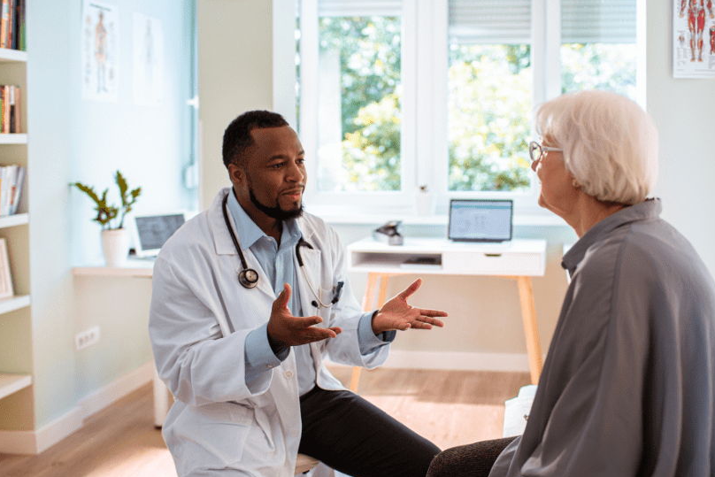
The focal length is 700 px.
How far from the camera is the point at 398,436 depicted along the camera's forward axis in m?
1.64

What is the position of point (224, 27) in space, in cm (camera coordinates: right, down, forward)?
(-70, -111, 367)

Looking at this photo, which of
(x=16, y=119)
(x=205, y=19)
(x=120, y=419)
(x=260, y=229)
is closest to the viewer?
(x=260, y=229)

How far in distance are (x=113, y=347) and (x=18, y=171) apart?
1080mm

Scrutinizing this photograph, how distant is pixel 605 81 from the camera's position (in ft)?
12.7

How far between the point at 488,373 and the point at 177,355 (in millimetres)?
2689

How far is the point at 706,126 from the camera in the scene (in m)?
2.96

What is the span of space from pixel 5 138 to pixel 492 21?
2653 mm

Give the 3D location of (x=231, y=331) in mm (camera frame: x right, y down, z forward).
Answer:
(-282, 208, 1561)

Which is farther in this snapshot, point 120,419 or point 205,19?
point 205,19

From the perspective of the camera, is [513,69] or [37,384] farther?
[513,69]

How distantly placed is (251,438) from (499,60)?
3062mm

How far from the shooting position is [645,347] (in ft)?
3.11

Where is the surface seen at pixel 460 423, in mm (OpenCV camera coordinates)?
(449, 806, 3052)

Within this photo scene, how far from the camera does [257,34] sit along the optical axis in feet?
12.0

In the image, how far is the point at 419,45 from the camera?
4.03m

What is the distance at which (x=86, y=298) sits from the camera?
3.13m

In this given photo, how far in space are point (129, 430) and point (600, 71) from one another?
3.03 metres

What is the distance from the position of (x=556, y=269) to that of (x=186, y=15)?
2.66 metres

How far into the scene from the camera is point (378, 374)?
385cm

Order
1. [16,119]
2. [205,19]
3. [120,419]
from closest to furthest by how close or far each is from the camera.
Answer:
[16,119] < [120,419] < [205,19]

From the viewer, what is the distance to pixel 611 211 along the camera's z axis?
3.69 ft

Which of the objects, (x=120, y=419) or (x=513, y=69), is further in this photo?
(x=513, y=69)
